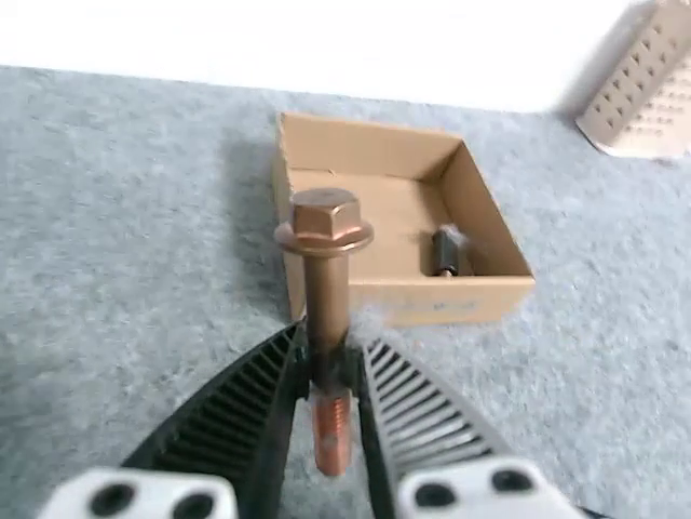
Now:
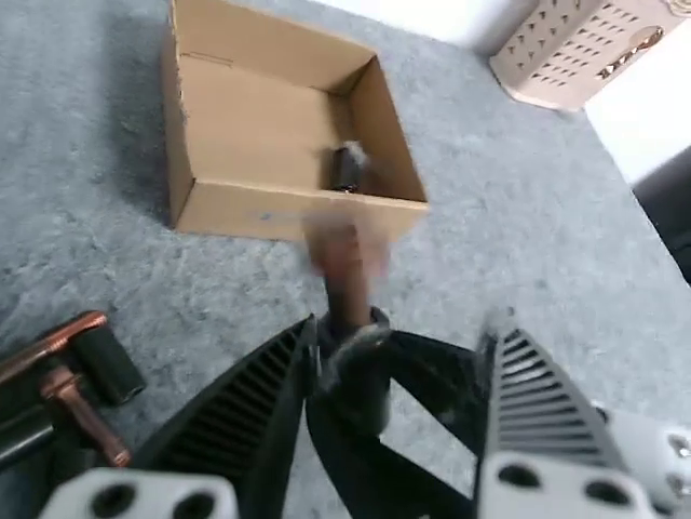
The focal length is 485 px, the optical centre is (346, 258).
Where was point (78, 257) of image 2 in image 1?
[218, 360]
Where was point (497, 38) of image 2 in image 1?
[580, 100]
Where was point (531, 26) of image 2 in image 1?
[616, 84]
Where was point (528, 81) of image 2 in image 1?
[621, 135]
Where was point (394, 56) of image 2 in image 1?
[478, 135]
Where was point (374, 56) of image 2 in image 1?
[460, 143]
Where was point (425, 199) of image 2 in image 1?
[529, 271]
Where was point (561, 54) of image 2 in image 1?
[653, 104]
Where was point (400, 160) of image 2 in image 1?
[497, 236]
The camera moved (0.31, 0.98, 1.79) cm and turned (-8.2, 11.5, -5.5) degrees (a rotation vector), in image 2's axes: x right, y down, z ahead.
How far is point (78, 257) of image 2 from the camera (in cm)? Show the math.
In image 1: (218, 360)
Lens distortion: small
Without the rotation = (218, 360) rotated by (8.2, -11.5, 5.5) degrees = (103, 276)
Parallax in x = 103 - 78 = 25 px
Pixels from centre = 103 - 346 = -243 px
Depth = (focal length * move right - pixels from centre * move ahead) / parallax = (485 * 0.31 - (-243) * 1.79) / 25 = (150.35 - (-434.97)) / 25 = 585.32 / 25 = 23.4 cm
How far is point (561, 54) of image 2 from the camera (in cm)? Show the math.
In image 1: (653, 104)
Lens distortion: small
Without the rotation = (653, 104) rotated by (8.2, -11.5, 5.5) degrees = (557, 69)
Parallax in y = 69 - 54 = 15 px
Pixels from centre = 69 - 258 = -189 px
Depth = (focal length * move down - pixels from centre * move ahead) / parallax = (485 * 0.98 - (-189) * 1.79) / 15 = (475.3 - (-338.31)) / 15 = 813.61 / 15 = 54.2 cm
